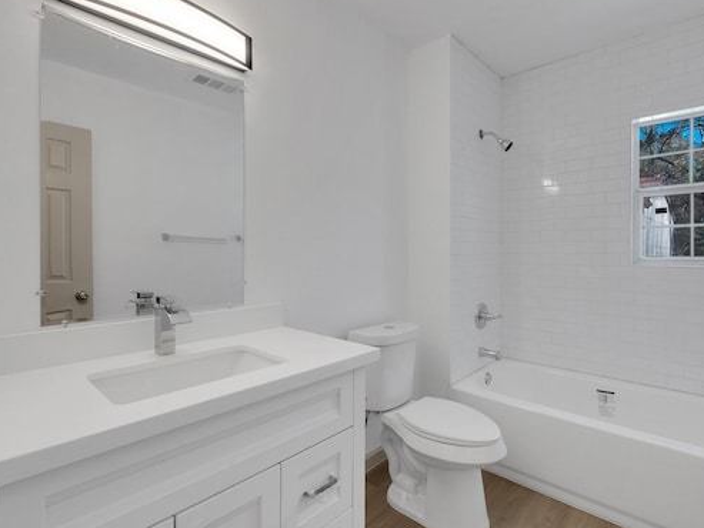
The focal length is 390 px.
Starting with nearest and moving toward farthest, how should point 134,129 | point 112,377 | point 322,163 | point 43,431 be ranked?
point 43,431
point 112,377
point 134,129
point 322,163

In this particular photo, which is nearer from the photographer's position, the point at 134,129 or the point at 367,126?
the point at 134,129

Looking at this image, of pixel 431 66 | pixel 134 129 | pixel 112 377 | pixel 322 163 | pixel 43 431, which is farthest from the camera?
pixel 431 66

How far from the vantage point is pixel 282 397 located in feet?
3.46

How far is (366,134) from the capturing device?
222 centimetres

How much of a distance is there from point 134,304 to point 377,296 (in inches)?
50.3

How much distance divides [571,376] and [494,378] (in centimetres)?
49

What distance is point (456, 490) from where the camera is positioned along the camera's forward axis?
5.66 ft

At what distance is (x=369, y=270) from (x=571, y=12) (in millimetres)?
1801

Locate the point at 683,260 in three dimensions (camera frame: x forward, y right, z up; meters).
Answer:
(2.16, 1.95, 0.02)

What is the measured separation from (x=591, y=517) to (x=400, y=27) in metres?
2.76

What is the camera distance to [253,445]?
39.2 inches

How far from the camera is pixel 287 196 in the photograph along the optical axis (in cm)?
183

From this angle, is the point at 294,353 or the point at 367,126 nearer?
the point at 294,353

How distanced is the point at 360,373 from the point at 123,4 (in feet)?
4.71

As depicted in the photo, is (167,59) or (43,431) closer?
(43,431)

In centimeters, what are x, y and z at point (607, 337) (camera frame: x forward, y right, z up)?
(240, 164, -47)

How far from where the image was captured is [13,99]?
1.18m

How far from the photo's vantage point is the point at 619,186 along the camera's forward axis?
7.69ft

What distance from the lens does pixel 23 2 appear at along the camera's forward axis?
47.0 inches

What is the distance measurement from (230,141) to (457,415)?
1.59 meters

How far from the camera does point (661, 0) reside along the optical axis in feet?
6.32

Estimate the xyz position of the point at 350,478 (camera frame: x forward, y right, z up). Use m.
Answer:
(1.25, 0.00, -0.68)
